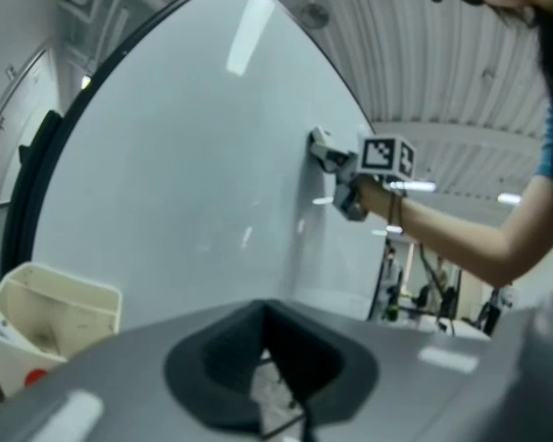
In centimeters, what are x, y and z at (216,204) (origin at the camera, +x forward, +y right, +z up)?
(24.9, -8.8, 2.4)

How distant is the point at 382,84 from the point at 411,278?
19.698ft

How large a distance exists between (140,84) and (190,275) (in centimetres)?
27.5

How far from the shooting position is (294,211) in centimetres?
36.7

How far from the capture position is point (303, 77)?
381 millimetres

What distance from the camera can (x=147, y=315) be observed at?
0.185 meters

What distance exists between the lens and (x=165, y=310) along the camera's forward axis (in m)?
0.201

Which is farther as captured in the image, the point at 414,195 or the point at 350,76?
the point at 414,195

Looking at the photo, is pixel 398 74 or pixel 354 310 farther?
pixel 398 74

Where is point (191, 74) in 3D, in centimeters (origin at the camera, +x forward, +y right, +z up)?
(20.1, -12.6, 22.5)

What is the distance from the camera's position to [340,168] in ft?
1.057

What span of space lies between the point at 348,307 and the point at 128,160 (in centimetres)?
77.1

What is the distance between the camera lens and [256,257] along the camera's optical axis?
30.5cm

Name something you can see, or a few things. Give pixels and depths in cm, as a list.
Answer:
- board [191, 172]: 22.1 cm

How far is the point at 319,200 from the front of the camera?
0.429 metres

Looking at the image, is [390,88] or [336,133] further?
[390,88]

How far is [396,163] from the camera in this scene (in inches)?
9.37

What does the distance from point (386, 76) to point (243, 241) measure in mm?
2189
